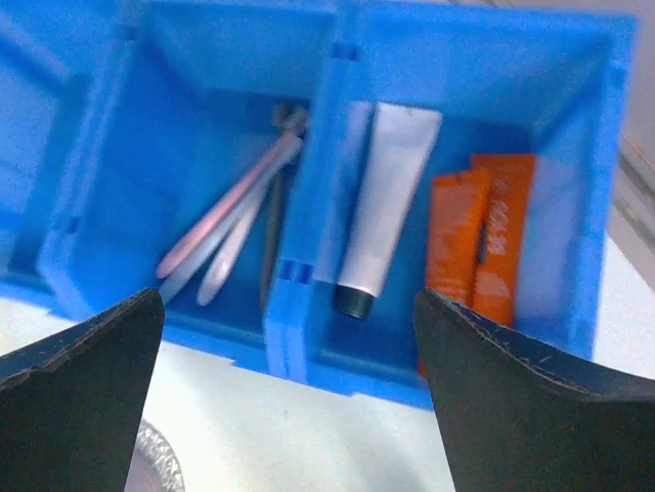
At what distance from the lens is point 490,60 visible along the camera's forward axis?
0.281m

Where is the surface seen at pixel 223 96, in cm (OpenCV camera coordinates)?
(-9.4, -13.4, 38.8)

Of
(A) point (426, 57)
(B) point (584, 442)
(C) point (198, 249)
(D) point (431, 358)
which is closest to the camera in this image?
(B) point (584, 442)

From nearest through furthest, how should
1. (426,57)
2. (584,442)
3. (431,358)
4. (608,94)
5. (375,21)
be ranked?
(584,442) → (431,358) → (608,94) → (375,21) → (426,57)

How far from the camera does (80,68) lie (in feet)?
1.342

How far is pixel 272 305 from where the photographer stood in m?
0.237

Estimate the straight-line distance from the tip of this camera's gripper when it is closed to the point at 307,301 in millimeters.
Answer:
91

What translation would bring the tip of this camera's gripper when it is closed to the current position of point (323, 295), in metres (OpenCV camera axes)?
(0.011, 0.014, 0.132)

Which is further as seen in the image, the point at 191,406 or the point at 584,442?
the point at 191,406

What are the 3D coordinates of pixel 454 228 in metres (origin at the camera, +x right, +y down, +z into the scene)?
(0.088, -0.012, 0.317)

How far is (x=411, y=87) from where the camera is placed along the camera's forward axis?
0.326 meters

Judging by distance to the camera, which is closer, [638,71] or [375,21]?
[375,21]

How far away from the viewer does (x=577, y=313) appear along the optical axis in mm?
225

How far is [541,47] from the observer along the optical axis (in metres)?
0.261

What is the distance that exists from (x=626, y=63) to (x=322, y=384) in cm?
24.6

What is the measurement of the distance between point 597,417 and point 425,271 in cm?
27.8

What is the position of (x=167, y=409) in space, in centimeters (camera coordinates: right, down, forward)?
(-12.9, 13.2, 34.3)

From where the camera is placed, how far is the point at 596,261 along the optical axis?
0.756 feet

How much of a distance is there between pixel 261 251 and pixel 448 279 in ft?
0.476

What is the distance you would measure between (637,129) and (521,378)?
1.170 ft

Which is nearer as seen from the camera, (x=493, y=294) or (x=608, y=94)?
(x=608, y=94)

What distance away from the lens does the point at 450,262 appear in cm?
31.1

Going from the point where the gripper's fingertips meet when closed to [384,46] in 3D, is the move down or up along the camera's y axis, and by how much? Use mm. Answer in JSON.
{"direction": "up", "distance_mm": 145}

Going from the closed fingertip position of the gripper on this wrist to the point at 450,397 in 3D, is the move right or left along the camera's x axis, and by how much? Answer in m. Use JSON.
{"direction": "right", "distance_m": 0.047}

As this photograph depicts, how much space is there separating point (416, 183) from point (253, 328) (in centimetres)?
16.8

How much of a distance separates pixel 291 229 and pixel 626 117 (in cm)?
29.3

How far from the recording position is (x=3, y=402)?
0.062 metres
